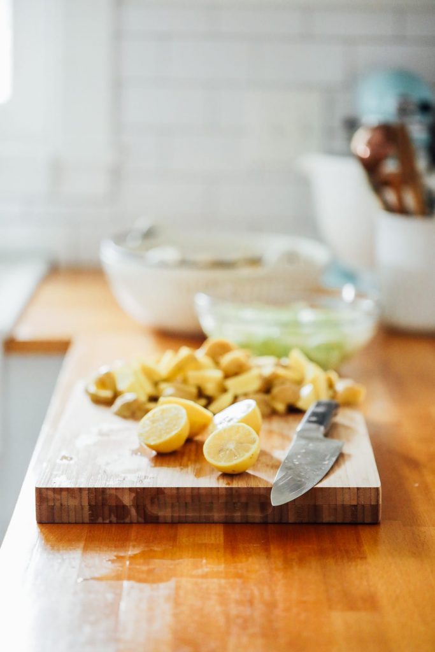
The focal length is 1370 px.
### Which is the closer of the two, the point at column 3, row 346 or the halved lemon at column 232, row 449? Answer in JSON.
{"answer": "halved lemon at column 232, row 449"}

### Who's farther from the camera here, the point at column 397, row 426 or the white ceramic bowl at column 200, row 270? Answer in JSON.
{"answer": "white ceramic bowl at column 200, row 270"}

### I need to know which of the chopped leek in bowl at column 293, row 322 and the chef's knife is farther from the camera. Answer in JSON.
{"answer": "chopped leek in bowl"}

